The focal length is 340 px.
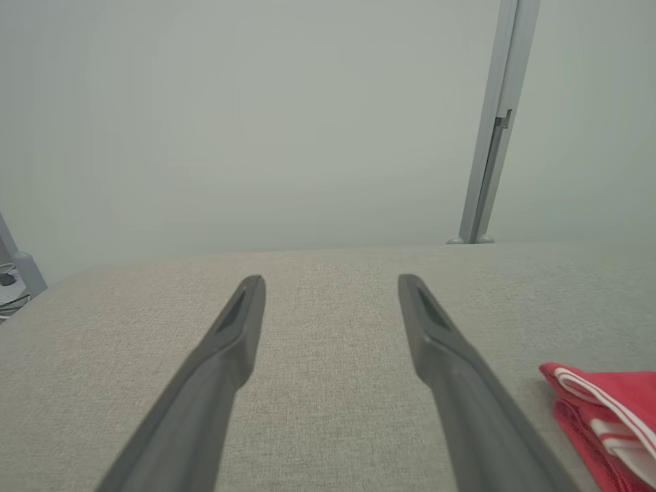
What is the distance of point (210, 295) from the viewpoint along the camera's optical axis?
1.140 feet

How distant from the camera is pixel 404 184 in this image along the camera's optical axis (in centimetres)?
73.4

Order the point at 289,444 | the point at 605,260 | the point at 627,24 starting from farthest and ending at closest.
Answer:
the point at 627,24
the point at 605,260
the point at 289,444

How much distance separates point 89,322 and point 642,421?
1.388 feet

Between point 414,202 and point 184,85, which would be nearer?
point 184,85

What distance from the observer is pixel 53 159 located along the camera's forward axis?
688 millimetres

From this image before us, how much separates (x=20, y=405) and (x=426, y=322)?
0.303m

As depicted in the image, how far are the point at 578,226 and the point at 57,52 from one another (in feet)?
3.733

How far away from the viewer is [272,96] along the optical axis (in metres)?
0.658

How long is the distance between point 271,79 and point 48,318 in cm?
52.8

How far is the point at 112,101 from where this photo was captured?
2.129ft

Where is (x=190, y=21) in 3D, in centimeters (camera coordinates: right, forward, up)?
(-24.2, 60.2, 39.6)

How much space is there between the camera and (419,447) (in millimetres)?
189

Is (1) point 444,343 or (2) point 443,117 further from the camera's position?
(2) point 443,117

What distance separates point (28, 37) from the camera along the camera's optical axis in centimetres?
59.2

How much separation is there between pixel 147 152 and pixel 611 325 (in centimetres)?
78.4

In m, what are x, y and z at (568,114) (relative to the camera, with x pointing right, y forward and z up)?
(0.496, 0.671, 0.273)

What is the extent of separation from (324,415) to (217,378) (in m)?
0.164

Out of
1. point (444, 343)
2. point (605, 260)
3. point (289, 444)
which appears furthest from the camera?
point (605, 260)

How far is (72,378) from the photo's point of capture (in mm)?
252

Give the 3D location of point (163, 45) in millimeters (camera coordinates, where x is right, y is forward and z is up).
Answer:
(-295, 615, 362)

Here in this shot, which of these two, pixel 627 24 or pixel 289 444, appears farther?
pixel 627 24

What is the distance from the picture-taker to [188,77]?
0.639 metres
